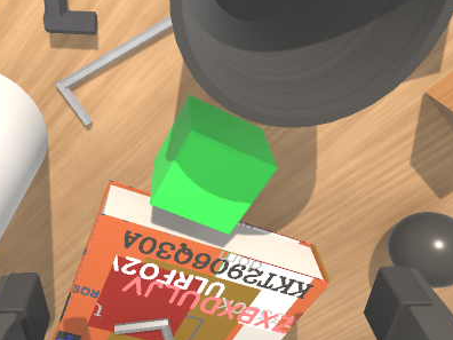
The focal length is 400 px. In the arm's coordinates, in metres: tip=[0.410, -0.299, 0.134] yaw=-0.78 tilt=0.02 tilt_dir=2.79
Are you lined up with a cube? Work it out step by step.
Cube: at (211, 166)
Spot straight below the gripper: (199, 195)
Offset right in the picture ≈ 0.004 m
Offset up in the picture ≈ 0.014 m
Picture right, in the arm's axes = (cos(yaw), sin(yaw)) = (cos(-0.78), sin(-0.78)) = (0.711, -0.703)
Picture up, in the arm's axes = (-sin(yaw), cos(yaw)) = (0.703, 0.711)
Move = offset right × picture right + offset up × picture up = 0.004 × (0.711, -0.703) + 0.014 × (0.703, 0.711) = (0.013, 0.007) m
Goal = tip + move = (0.410, -0.299) + (0.013, 0.007) = (0.423, -0.292) m
Length of the move = √(0.013² + 0.007²) = 0.015 m
Lined up (within 0.02 m)? 0.015 < 0.02, so yes
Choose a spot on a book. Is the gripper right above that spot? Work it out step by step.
Book: at (200, 302)
Spot straight below the gripper: (199, 195)
Offset right in the picture ≈ 0.002 m
Offset up in the picture ≈ -0.081 m
Picture right, in the arm's axes = (cos(yaw), sin(yaw)) = (cos(-0.78), sin(-0.78)) = (0.711, -0.703)
Picture up, in the arm's axes = (-sin(yaw), cos(yaw)) = (0.703, 0.711)
Move = offset right × picture right + offset up × picture up = 0.002 × (0.711, -0.703) + (-0.081) × (0.703, 0.711) = (-0.056, -0.059) m
Goal = tip + move = (0.410, -0.299) + (-0.056, -0.059) = (0.354, -0.358) m
Length of the move = √((-0.056)² + (-0.059)²) = 0.081 m
Lined up (within 0.02 m)? 0.081 ≥ 0.02, so no
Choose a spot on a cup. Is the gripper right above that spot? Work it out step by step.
Cup: at (314, 2)
Spot straight below the gripper: (199, 195)
Offset right in the picture ≈ 0.042 m
Offset up in the picture ≈ 0.071 m
Picture right, in the arm's axes = (cos(yaw), sin(yaw)) = (cos(-0.78), sin(-0.78)) = (0.711, -0.703)
Picture up, in the arm's axes = (-sin(yaw), cos(yaw)) = (0.703, 0.711)
Move = offset right × picture right + offset up × picture up = 0.042 × (0.711, -0.703) + 0.071 × (0.703, 0.711) = (0.080, 0.021) m
Goal = tip + move = (0.410, -0.299) + (0.080, 0.021) = (0.490, -0.278) m
Length of the move = √(0.080² + 0.021²) = 0.083 m
Lined up (within 0.02 m)? 0.083 ≥ 0.02, so no
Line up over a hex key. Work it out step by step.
Hex key: at (105, 61)
Spot straight below the gripper: (199, 195)
Offset right in the picture ≈ -0.041 m
Offset up in the picture ≈ 0.047 m
Picture right, in the arm's axes = (cos(yaw), sin(yaw)) = (cos(-0.78), sin(-0.78)) = (0.711, -0.703)
Picture up, in the arm's axes = (-sin(yaw), cos(yaw)) = (0.703, 0.711)
Move = offset right × picture right + offset up × picture up = -0.041 × (0.711, -0.703) + 0.047 × (0.703, 0.711) = (0.004, 0.062) m
Goal = tip + move = (0.410, -0.299) + (0.004, 0.062) = (0.414, -0.237) m
Length of the move = √(0.004² + 0.062²) = 0.062 m
Already lined up (within 0.02 m)? 0.062 ≥ 0.02, so no
